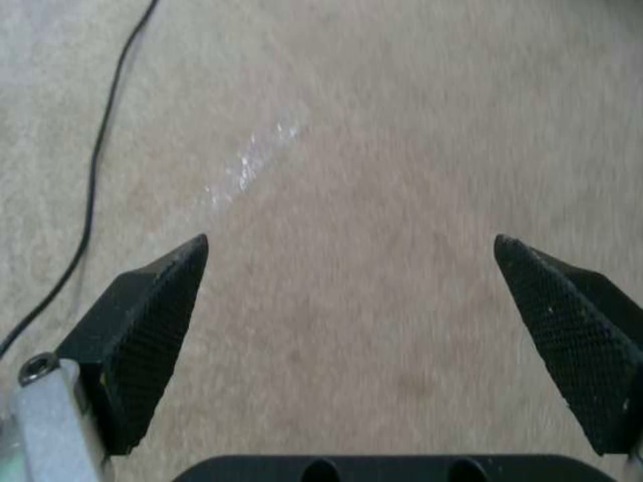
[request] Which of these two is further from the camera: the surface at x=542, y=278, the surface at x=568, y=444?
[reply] The surface at x=568, y=444
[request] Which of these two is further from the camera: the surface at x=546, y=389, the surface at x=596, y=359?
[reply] The surface at x=546, y=389
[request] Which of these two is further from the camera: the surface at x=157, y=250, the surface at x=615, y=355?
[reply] The surface at x=157, y=250
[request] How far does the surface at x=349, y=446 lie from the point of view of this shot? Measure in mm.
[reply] 245 millimeters
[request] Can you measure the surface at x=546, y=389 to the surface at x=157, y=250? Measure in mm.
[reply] 366 millimeters
